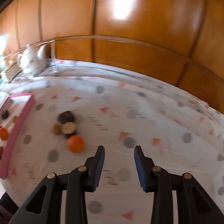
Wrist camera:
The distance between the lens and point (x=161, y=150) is 22.4 centimetres.
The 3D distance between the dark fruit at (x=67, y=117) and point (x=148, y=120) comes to 21.6 centimetres.
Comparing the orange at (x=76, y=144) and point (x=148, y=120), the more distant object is point (x=148, y=120).
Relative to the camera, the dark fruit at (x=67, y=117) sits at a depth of 24.3 centimetres.
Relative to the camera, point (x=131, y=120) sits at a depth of 28.0 centimetres.
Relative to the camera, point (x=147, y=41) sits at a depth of 30.1 centimetres.
